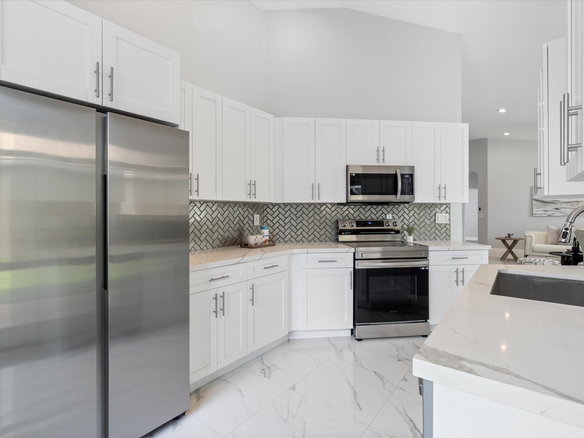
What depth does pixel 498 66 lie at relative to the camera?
4.68m

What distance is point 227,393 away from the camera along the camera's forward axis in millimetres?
2125

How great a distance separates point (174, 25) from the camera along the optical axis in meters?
2.63

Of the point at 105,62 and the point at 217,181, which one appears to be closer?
the point at 105,62

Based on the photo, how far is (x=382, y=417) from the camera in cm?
188

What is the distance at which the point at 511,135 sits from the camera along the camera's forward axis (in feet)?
28.1

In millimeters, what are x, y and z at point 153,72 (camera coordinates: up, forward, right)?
(823, 1738, -782)

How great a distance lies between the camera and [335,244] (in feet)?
11.4

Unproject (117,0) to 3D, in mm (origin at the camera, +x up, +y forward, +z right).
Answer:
(1560, 2201, -1250)

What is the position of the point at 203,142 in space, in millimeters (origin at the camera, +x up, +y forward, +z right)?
(615, 2492, -714)

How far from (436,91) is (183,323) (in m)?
3.78

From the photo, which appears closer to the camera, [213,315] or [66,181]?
[66,181]

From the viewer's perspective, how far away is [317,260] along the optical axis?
10.0ft

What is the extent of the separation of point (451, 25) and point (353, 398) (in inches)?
160

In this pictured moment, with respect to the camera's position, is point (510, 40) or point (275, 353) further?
point (510, 40)

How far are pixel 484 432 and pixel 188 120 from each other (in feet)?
7.89

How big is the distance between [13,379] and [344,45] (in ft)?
13.3

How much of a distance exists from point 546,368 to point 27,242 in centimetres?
170

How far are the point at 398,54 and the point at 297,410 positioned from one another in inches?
151

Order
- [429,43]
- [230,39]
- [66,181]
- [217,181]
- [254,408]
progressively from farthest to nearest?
[429,43] → [230,39] → [217,181] → [254,408] → [66,181]

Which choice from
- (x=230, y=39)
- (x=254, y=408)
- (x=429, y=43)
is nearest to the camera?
(x=254, y=408)

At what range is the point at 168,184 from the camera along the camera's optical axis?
5.56 feet

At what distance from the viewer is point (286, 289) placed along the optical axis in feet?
9.59
